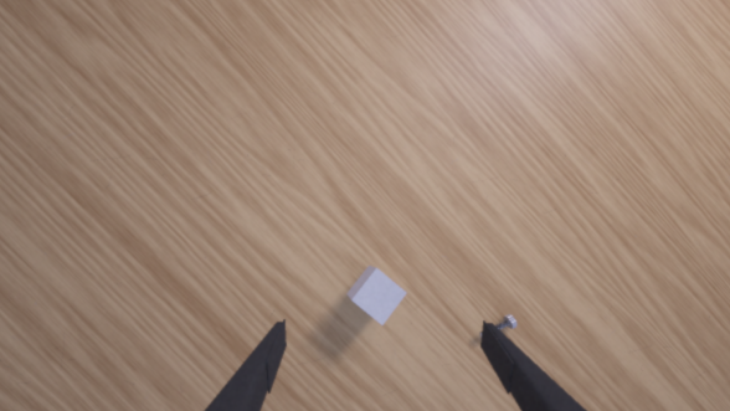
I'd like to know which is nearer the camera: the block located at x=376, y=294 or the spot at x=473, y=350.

block located at x=376, y=294

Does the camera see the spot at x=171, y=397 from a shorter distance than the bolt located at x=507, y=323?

Yes

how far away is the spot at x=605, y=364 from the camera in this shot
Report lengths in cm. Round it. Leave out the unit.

24

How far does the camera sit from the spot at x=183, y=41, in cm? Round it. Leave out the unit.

22

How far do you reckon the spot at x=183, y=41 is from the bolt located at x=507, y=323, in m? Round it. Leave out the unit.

0.30

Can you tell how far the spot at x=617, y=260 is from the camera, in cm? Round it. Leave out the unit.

26

